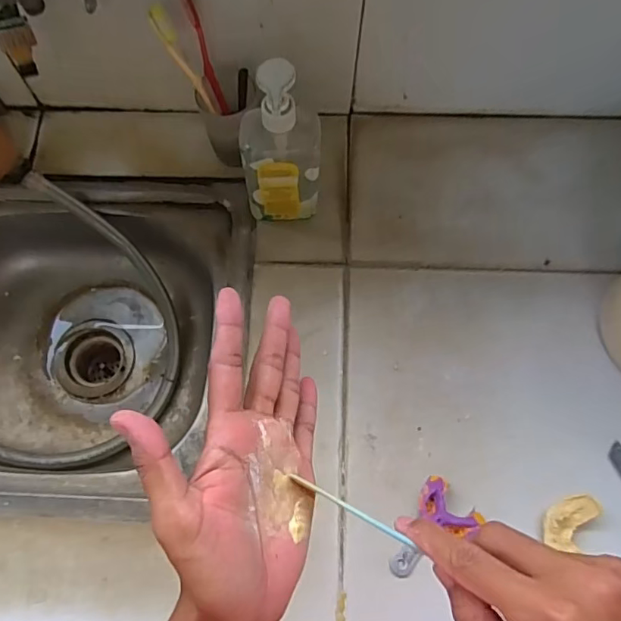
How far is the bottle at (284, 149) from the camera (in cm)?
52.9
